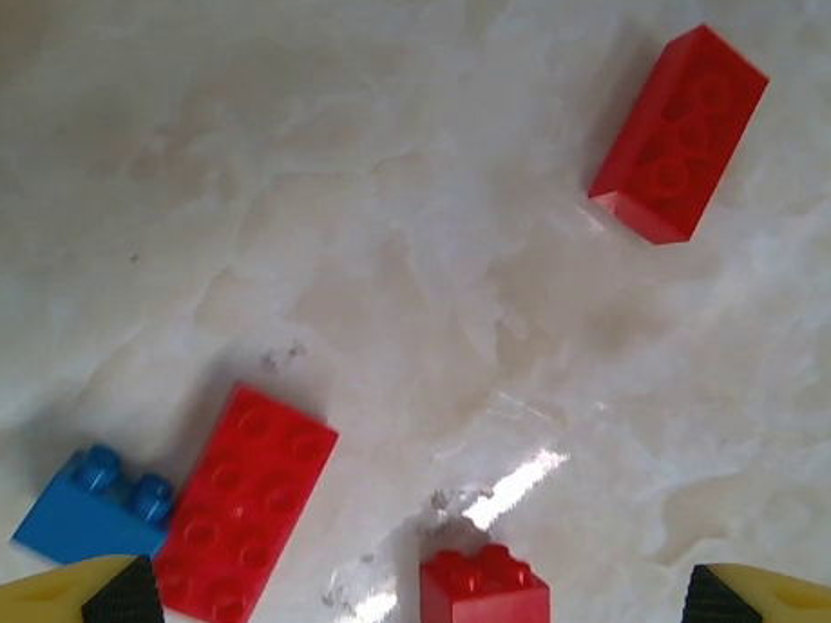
Prompt: Check whether the width of the red lego at (665, 165) is under 53 mm. True or false?
Response: true

Prompt: How far back from the lens is the red lego at (665, 165)? Answer in a sentence.
Response: I'd estimate 226 mm.

Prompt: How long is the red lego at (665, 165) in actual size? Tell me briefly.
Response: Estimated 65 mm.

